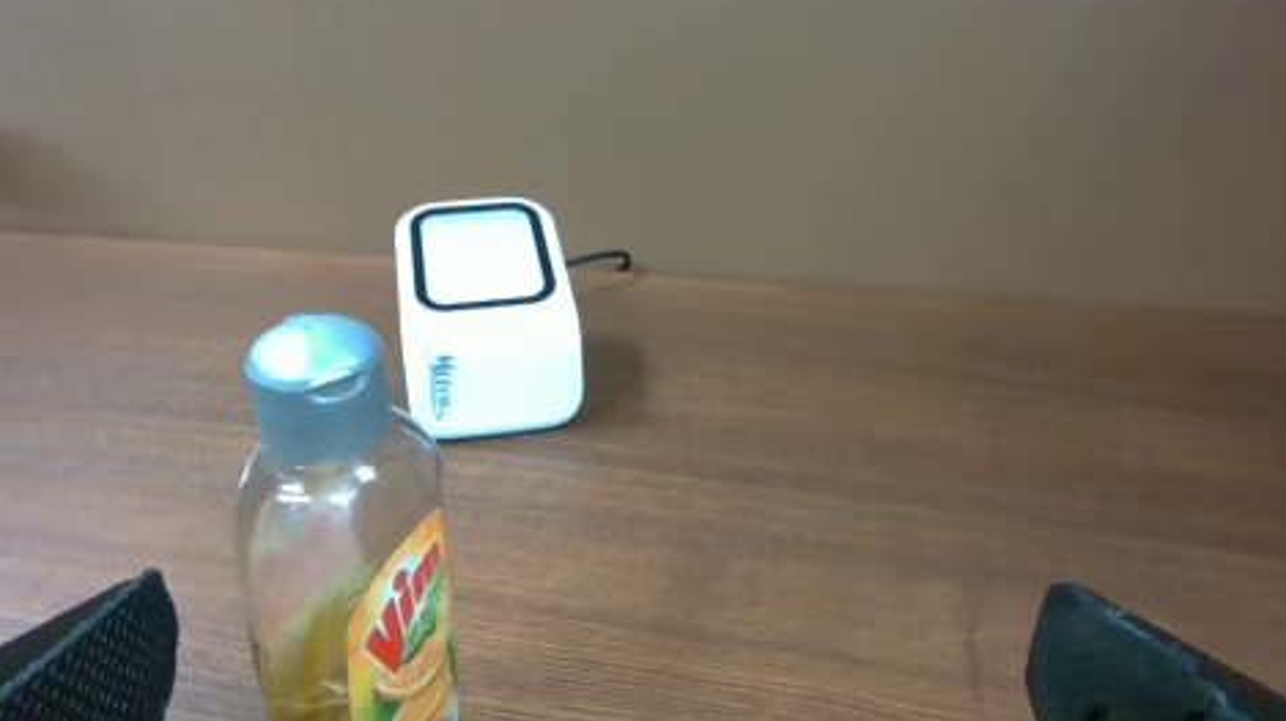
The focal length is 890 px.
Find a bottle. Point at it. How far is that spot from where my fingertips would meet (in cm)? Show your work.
Where the fingertips would meet: pixel (600, 626), depth ≈ 9.5 cm
Bottle: pixel (346, 557), depth ≈ 20.9 cm
Ahead = object depth - fingertip depth = 20.9 - 9.5 = 11.4 cm
Right of the fingertips ≈ -6.0 cm
Down from the fingertips ≈ 2.6 cm
Distance = √(ahead² + right² + down²) = √(11.4² + (-6.0)² + 2.6²) = 13.1 cm
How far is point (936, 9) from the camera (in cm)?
53.2
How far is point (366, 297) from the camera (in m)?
0.609
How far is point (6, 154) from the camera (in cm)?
70.9
